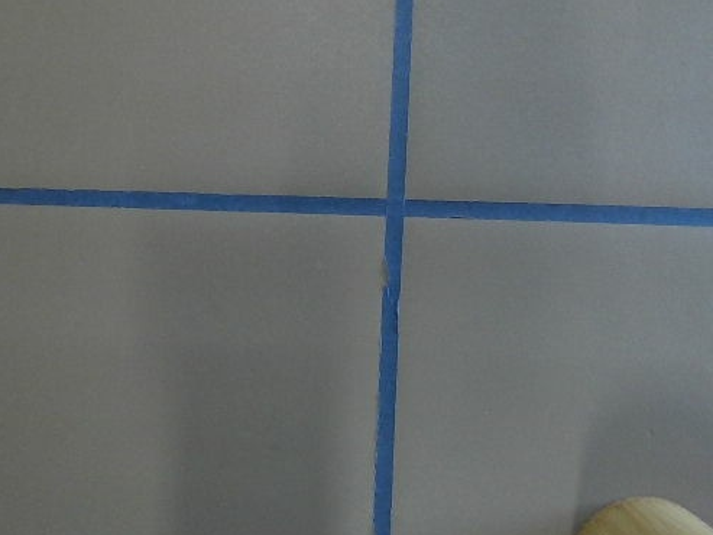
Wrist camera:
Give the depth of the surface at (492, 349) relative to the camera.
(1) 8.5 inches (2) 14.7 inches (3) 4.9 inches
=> (2)
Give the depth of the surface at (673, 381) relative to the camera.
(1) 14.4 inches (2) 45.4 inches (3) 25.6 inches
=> (1)
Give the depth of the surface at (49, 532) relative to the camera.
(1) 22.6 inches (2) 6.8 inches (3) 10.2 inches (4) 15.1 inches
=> (4)
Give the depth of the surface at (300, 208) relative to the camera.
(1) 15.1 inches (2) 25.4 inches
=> (1)
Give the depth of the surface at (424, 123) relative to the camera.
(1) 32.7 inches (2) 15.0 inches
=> (2)
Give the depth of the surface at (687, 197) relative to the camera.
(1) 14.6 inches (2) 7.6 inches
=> (1)
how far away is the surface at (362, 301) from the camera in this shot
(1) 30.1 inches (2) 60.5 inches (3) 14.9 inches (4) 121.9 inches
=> (3)
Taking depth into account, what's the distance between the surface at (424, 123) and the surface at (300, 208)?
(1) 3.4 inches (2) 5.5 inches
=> (1)
